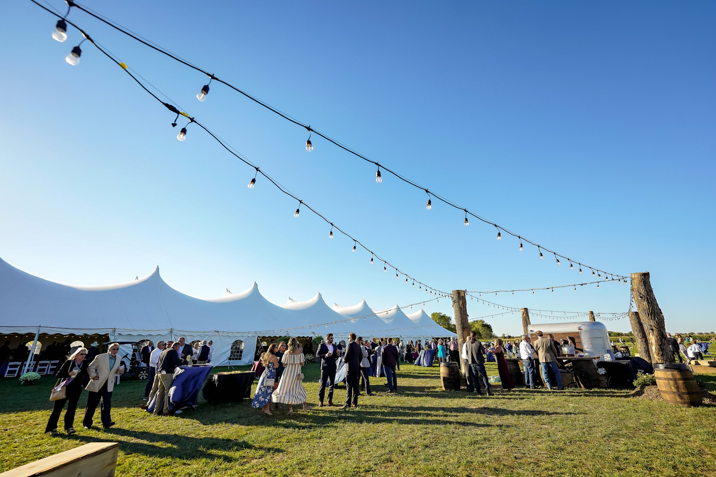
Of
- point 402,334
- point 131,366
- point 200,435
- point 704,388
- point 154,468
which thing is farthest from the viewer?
point 402,334

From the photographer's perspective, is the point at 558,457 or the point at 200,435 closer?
the point at 558,457

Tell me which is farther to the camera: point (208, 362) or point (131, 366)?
point (131, 366)

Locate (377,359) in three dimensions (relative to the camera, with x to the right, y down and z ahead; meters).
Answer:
(0.74, 4.71, 12.07)

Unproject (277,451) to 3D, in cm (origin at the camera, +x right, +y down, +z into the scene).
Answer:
(-101, 268, 389)

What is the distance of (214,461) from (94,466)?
1.91 metres

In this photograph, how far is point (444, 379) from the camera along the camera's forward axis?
27.1 ft

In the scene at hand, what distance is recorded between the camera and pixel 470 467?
331 cm

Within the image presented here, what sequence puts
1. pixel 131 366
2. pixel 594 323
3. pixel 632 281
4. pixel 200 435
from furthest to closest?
pixel 594 323, pixel 131 366, pixel 632 281, pixel 200 435

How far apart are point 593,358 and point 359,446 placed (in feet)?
25.1

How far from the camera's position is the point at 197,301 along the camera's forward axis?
16641 mm

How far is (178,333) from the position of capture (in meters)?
14.0

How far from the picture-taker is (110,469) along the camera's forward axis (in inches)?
85.0

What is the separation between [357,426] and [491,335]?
219 feet

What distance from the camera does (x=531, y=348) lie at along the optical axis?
27.4 feet

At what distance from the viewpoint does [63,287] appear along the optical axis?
13.5 m

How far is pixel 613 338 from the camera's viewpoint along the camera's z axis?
39531 millimetres

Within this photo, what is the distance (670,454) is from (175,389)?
755 centimetres

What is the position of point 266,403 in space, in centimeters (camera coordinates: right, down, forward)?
(-176, 317, 595)

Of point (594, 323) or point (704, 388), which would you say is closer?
point (704, 388)

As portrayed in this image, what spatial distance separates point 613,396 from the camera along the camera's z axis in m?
6.88

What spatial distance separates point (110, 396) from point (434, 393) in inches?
263

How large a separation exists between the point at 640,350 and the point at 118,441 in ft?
54.7
